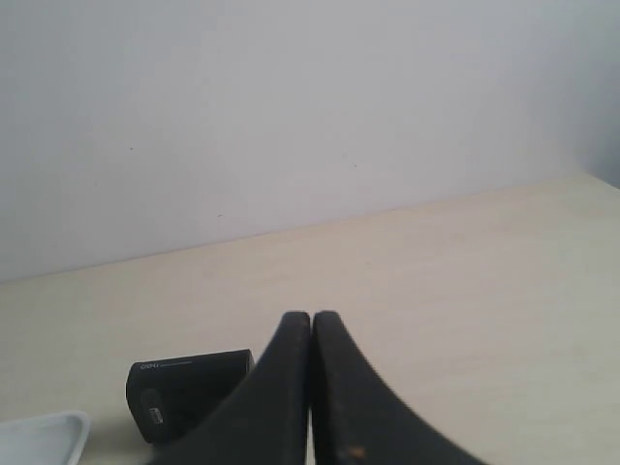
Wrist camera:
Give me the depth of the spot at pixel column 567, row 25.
It's 613 millimeters away.
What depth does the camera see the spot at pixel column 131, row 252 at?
721 millimeters, roughly.
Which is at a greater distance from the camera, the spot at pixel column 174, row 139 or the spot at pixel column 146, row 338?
The spot at pixel column 174, row 139 sits farther back.
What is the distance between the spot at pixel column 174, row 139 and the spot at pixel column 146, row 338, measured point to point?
~269 millimeters
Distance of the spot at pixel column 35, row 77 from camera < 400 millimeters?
No.
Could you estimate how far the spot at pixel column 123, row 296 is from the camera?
Somewhere near 621 millimeters.
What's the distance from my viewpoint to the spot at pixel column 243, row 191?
I'd estimate 689 millimeters.
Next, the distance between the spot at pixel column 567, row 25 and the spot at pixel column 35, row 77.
Best guess: 676 millimeters.
